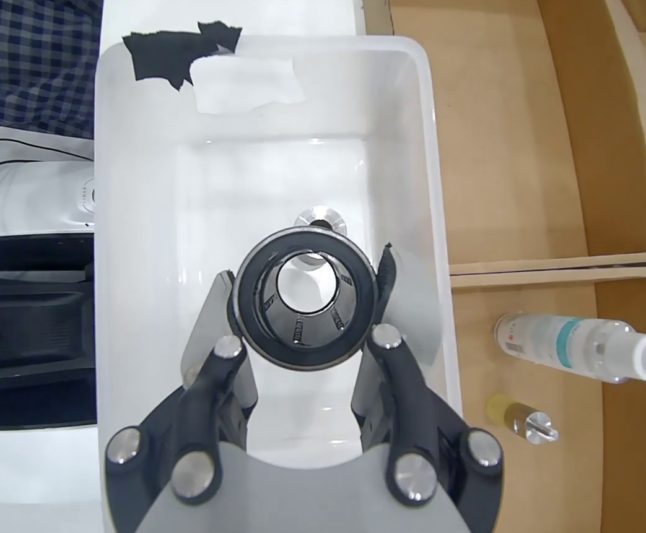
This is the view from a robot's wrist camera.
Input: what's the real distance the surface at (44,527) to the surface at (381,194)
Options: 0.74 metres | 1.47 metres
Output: 0.74 metres
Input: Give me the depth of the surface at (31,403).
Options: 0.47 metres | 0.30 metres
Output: 0.47 metres
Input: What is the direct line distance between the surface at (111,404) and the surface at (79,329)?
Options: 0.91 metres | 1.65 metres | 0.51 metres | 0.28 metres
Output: 0.51 metres
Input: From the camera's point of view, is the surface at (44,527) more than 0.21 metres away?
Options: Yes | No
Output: Yes
